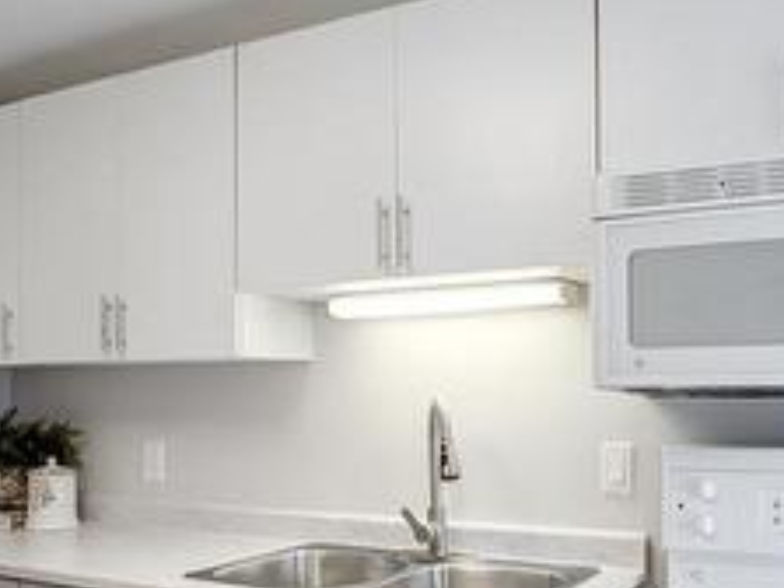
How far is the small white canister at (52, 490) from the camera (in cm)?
255.9
